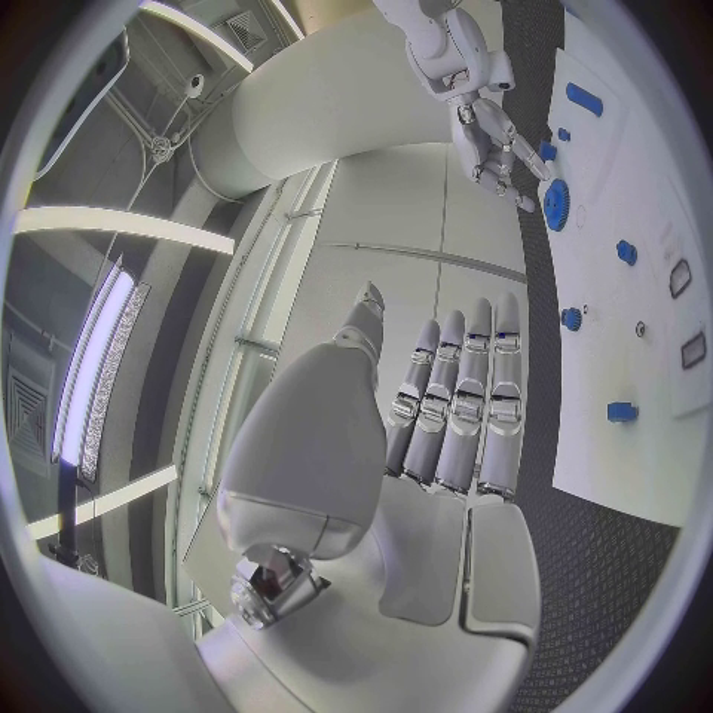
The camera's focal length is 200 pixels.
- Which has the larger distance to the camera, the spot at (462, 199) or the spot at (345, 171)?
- The spot at (345, 171)
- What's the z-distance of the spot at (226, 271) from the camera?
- Approximately 1.72 meters
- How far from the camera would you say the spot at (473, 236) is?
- Approximately 1.02 meters
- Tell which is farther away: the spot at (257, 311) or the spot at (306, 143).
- The spot at (257, 311)
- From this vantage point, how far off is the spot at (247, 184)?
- Approximately 1.52 meters
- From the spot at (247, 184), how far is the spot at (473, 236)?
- Approximately 2.02 meters
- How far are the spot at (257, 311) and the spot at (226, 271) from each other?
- Approximately 0.49 meters
